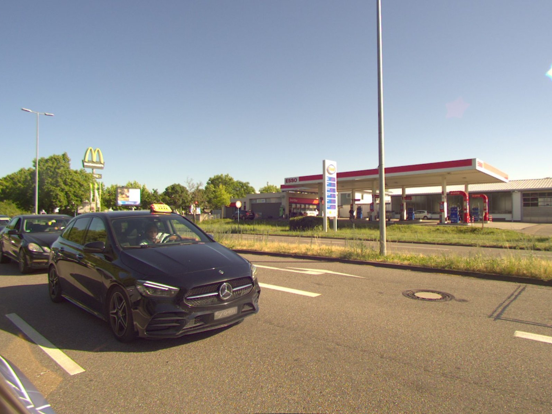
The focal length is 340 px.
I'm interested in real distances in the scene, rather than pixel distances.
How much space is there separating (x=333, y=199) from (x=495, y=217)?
31.6 m

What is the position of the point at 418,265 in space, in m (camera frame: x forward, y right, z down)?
(8.50, 3.58, 1.43)

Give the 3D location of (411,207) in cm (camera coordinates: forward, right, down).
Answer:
(4638, 1845, 7)

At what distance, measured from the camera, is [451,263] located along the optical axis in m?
8.16

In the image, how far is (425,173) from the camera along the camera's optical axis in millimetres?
33163

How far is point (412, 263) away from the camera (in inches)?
343

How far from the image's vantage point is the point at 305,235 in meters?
27.7

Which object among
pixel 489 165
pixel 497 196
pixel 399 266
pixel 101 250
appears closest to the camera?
pixel 101 250

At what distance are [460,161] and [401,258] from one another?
86.4 ft

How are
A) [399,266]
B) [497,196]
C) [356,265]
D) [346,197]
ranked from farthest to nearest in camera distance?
1. [346,197]
2. [497,196]
3. [356,265]
4. [399,266]

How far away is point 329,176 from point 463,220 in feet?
69.2

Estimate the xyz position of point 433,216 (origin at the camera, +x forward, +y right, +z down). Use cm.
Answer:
(5486, 2558, 142)

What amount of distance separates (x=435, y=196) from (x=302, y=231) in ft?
107

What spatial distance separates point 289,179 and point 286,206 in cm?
996

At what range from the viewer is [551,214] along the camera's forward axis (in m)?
44.7

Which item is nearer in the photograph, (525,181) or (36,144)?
(36,144)

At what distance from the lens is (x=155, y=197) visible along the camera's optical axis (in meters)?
69.5

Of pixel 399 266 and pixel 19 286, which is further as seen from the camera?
pixel 399 266

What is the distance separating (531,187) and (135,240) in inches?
2174

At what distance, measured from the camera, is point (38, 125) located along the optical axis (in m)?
30.9

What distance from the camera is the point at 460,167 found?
102 feet

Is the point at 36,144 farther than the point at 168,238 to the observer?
Yes

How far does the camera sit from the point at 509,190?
47497 millimetres
